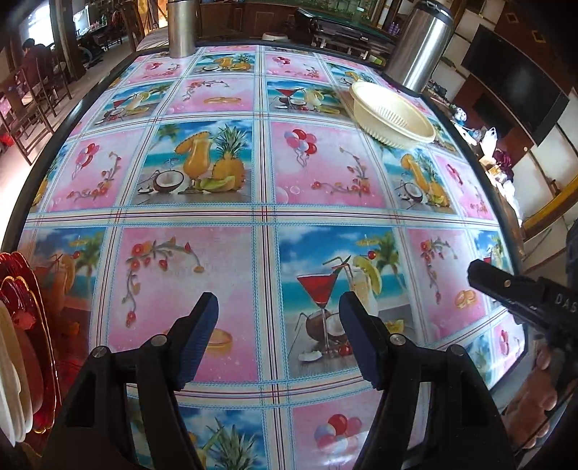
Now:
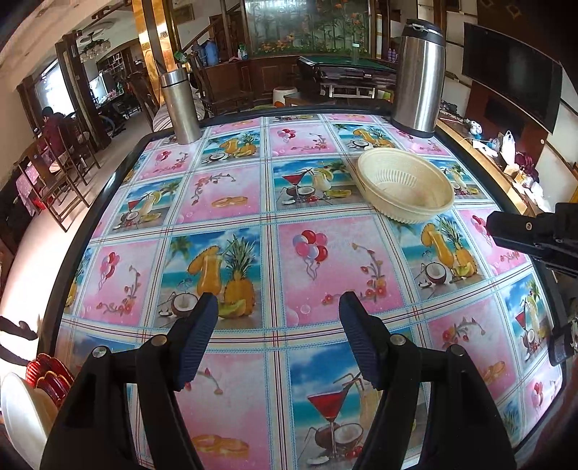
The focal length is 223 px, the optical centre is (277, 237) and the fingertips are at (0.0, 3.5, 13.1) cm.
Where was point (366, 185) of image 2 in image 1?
[358, 104]
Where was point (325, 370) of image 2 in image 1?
[314, 250]
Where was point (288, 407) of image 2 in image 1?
[277, 288]
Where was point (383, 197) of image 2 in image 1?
[374, 114]
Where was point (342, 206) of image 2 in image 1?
[331, 119]
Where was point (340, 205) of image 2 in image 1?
[329, 118]
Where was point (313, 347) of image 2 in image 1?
[302, 225]
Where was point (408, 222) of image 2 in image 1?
[390, 145]
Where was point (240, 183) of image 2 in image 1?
[233, 89]
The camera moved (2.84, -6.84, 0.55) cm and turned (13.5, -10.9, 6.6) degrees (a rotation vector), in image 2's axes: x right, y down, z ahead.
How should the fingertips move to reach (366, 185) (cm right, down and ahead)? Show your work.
Same point in image 1: (358, 104)
Lens distortion: too large to triangulate
Depth by eye ≈ 24.3 cm
Right of the camera ≈ 10.5 cm
Down from the camera ≈ -6.1 cm
Offset = (right, down, depth) - fingertips = (10.5, -6.1, 24.3) - (0.0, 3.5, 13.1) = (10.5, -9.6, 11.2) cm
Between the fingers? no
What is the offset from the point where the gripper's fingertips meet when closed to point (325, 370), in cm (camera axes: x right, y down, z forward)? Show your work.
Same point in image 1: (314, 250)
Lens distortion: too large to triangulate
Depth by eye ≈ 16.7 cm
Right of the camera ≈ 4.2 cm
Down from the camera ≈ 11.7 cm
Offset = (right, down, depth) - fingertips = (4.2, 11.7, 16.7) - (0.0, 3.5, 13.1) = (4.2, 8.2, 3.6) cm
Between the fingers? no
